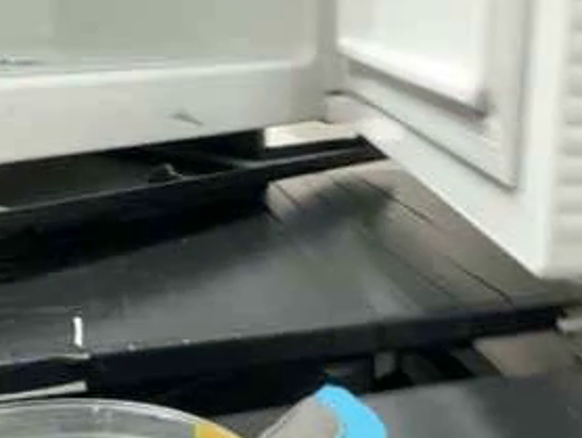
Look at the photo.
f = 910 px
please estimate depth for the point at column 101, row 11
69.3 cm.
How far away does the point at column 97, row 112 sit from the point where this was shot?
45.5 cm.
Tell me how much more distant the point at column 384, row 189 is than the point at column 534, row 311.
19.6 cm.
